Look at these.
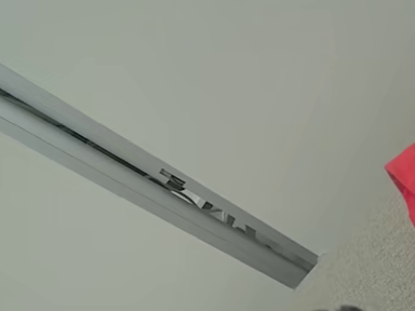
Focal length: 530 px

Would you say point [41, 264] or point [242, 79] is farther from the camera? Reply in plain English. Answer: Of point [41, 264] and point [242, 79], the one sitting further away is point [41, 264].
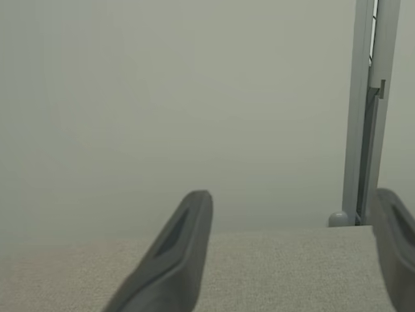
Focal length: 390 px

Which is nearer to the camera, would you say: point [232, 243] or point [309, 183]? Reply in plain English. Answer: In this photo, of point [232, 243] and point [309, 183], the one closer to the camera is point [232, 243].
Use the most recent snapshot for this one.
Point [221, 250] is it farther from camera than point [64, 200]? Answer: no
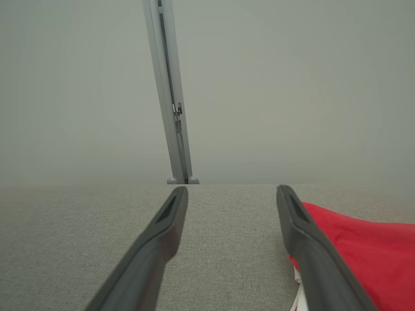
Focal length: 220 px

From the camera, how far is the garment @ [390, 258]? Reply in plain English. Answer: The distance between the lens and the garment @ [390, 258] is 21.1cm.
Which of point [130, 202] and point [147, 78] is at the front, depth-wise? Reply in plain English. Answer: Measured from the camera, the closer of point [130, 202] and point [147, 78] is point [130, 202].
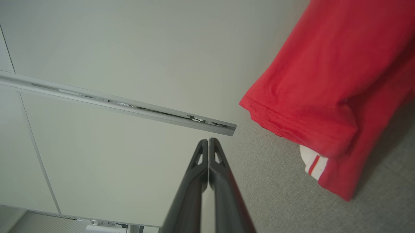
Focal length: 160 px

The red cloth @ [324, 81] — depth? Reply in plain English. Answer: The red cloth @ [324, 81] lies at roughly 14.0cm from the camera.
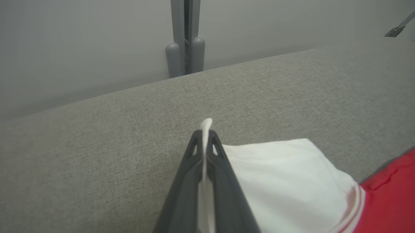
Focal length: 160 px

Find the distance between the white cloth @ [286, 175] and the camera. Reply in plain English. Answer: From the lens, the white cloth @ [286, 175] is about 13.3cm away.
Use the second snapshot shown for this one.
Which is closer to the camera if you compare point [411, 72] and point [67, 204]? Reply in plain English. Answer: In the depth comparison of point [411, 72] and point [67, 204], the closer one is point [411, 72].
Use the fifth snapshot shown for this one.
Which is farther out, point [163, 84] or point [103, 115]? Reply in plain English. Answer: Comparing point [103, 115] and point [163, 84], the more distant object is point [163, 84].
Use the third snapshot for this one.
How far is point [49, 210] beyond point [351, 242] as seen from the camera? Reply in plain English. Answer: The distance from the camera to point [49, 210] exceeds that to point [351, 242] by 20.4cm.
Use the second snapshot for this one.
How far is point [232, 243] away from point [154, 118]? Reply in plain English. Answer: The distance of point [232, 243] from point [154, 118] is about 35.6cm.
